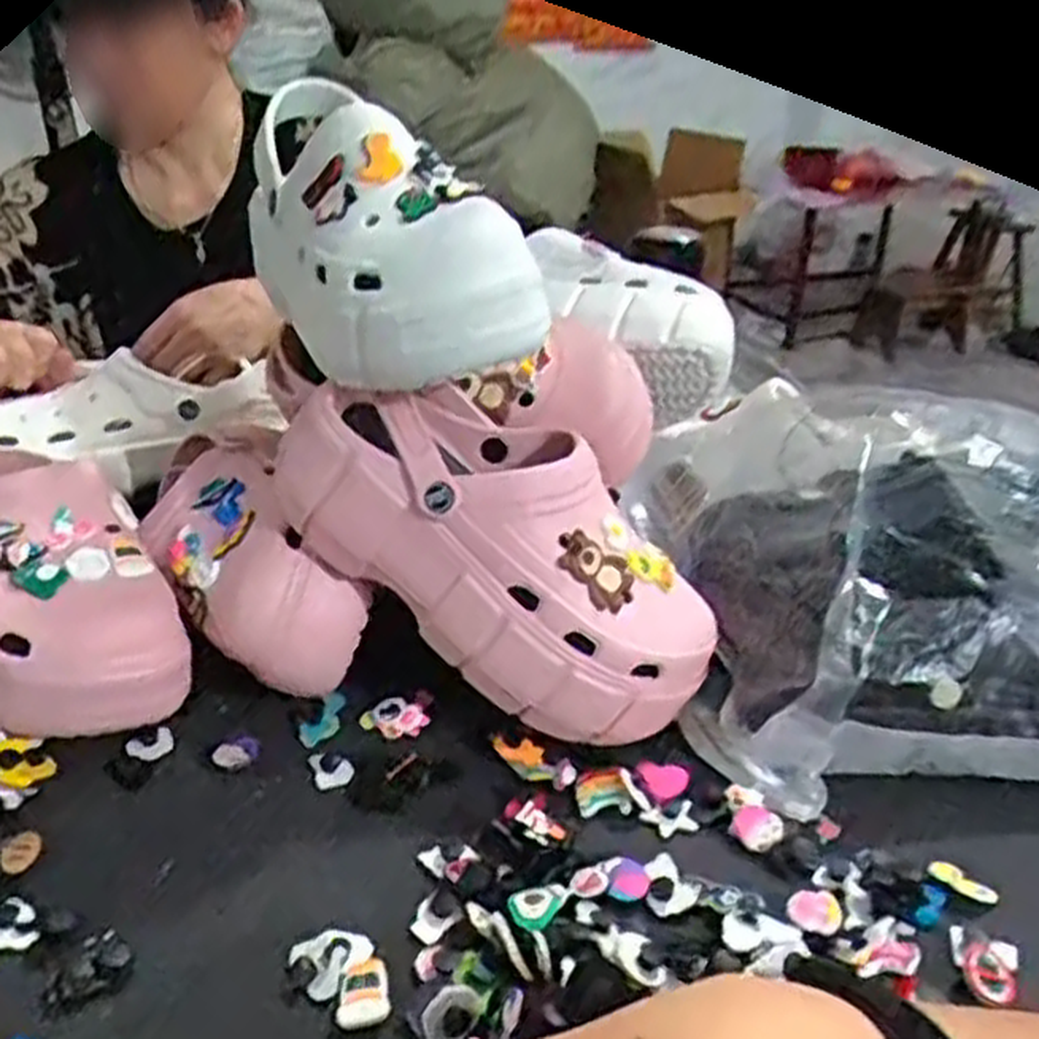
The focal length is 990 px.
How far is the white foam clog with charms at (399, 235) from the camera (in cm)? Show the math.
Edge pixels: (346, 87), (347, 388)
Real size ≈ 16.4 cm
Size in the image = √((347 − 346)² + (388 − 87)²) = 301 px
Distance = focal length × real size ÷ size in the image = 990 × 16.4 ÷ 301 = 53.9 cm
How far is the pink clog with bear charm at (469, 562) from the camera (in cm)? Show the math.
Edge pixels: (314, 388), (689, 699)
Real size ≈ 25.8 cm
Size in the image = √((689 − 314)² + (699 − 388)²) = 487 px
Distance = focal length × real size ÷ size in the image = 990 × 25.8 ÷ 487 = 52.4 cm
